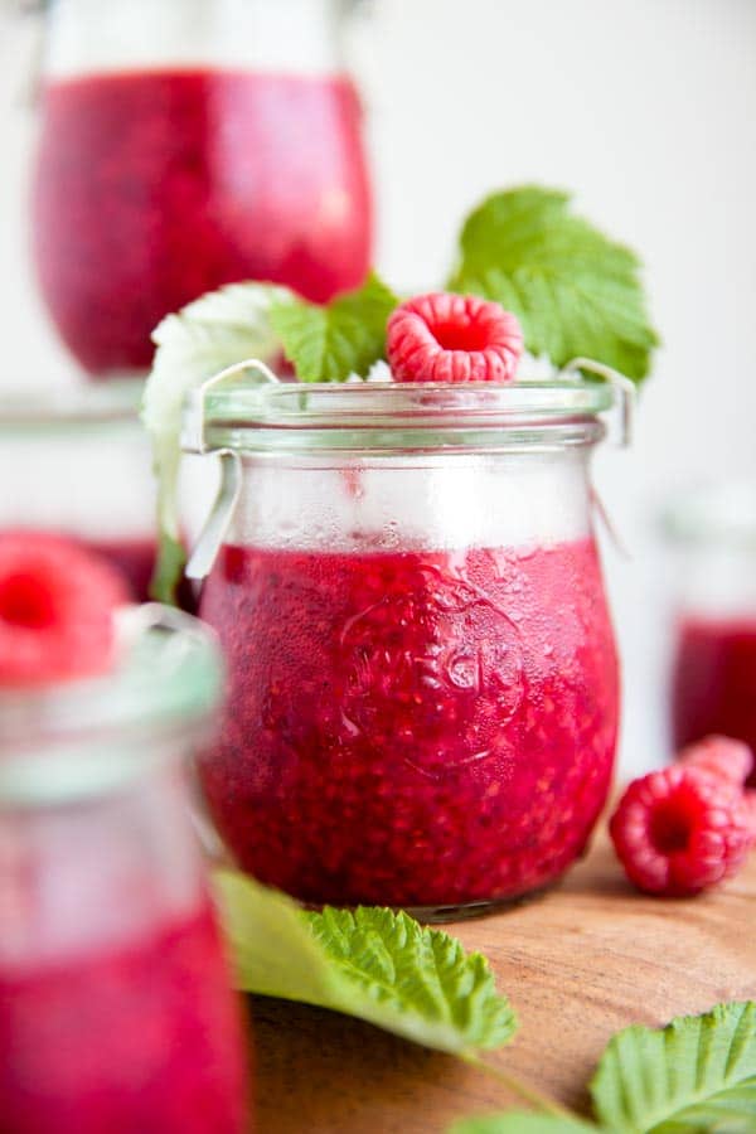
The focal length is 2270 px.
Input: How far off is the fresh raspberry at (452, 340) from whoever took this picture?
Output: Roughly 14.2 in from the viewpoint.
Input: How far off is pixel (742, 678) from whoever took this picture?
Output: Roughly 18.8 in from the viewpoint.
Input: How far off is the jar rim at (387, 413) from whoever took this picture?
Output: Roughly 13.8 in from the viewpoint.
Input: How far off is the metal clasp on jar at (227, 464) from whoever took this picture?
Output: Roughly 14.9 in from the viewpoint.
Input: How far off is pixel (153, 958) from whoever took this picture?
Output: Roughly 10.5 in from the viewpoint.
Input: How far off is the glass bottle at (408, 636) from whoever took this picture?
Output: Roughly 13.9 in from the viewpoint.
